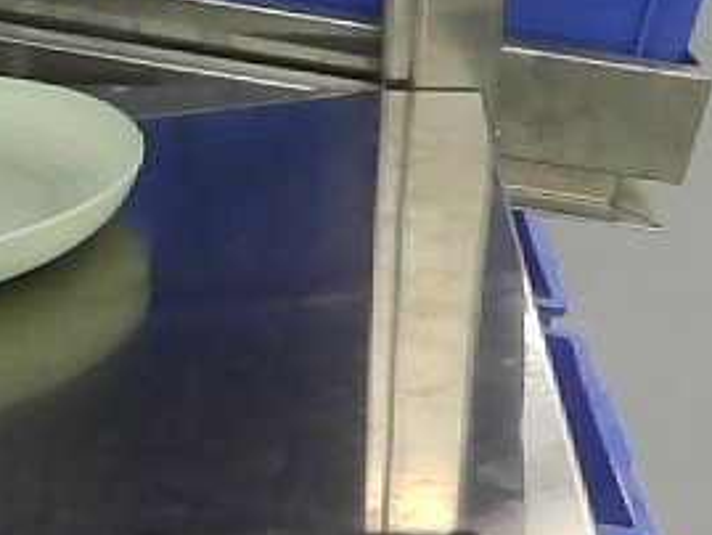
Prompt: Can you tell how far the spot at (681, 276) is from the camera?
Response: 228.5 cm.

Prompt: Please determine how far apart the spot at (562, 157) and the spot at (239, 491) are.
Response: 46.7 cm.

Prompt: Pick the farther one: the spot at (414, 22) or the spot at (144, 374).
Response: The spot at (414, 22).

Prompt: please estimate depth for the spot at (562, 157)
Response: 78.6 cm.

Prompt: I want to know how far the spot at (144, 374) is from the spot at (78, 406).
Response: 2.7 cm.

Prompt: What's the camera depth reading for the spot at (141, 504)?
Response: 35.7 cm.

Prompt: Depth to the spot at (78, 406), please.
Response: 40.4 cm.

Prompt: What is the distance between the camera and the spot at (239, 491)?
Response: 36.4 cm.

